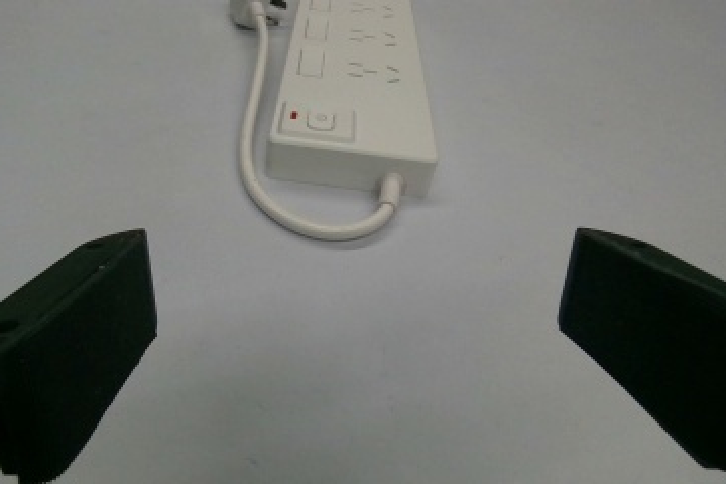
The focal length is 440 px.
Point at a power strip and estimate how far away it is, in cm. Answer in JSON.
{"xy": [351, 136], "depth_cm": 22.0}
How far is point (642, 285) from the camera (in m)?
0.077
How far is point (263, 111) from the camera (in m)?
0.266
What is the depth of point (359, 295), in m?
0.191
